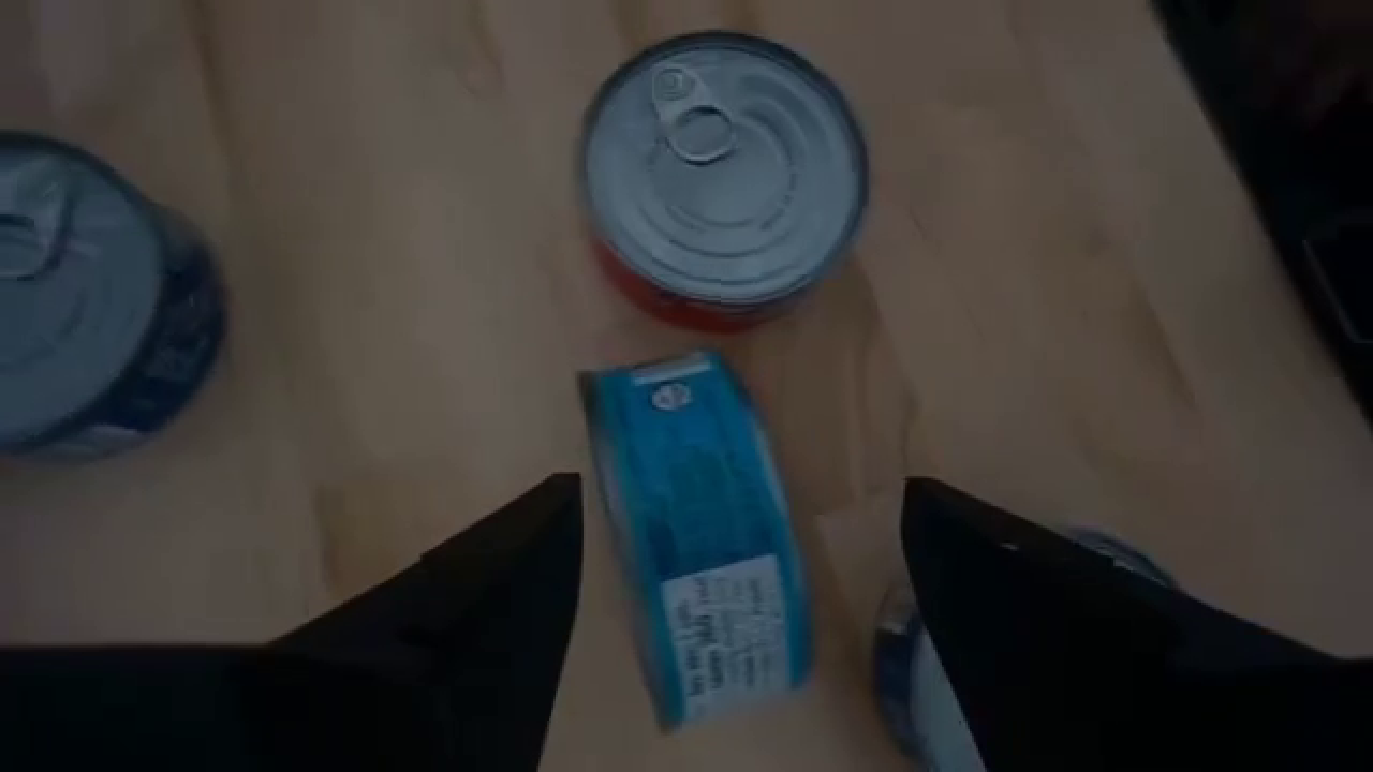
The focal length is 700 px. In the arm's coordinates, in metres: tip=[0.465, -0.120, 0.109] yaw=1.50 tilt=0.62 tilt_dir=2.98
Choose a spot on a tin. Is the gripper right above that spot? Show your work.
Tin: at (700, 547)
Spot straight below the gripper: (736, 526)
Error right in the image ≈ -0.008 m
Error up in the image ≈ -0.004 m
Image right, in the arm's axes = (cos(yaw), sin(yaw)) = (cos(1.50), sin(1.50)) = (0.071, 0.997)
Image up, in the arm's axes = (-sin(yaw), cos(yaw)) = (-0.997, 0.071)
Move = error right * image right + error up * image up = -0.008 * (0.071, 0.997) + (-0.004) * (-0.997, 0.071) = (0.003, -0.008) m
New position = tip + move = (0.465, -0.120) + (0.003, -0.008) = (0.468, -0.128) m
Length of the move = sqrt(0.003^2 + (-0.008)^2) = 0.009 m
Lined up (within 0.02 m)? 0.009 < 0.02, so yes
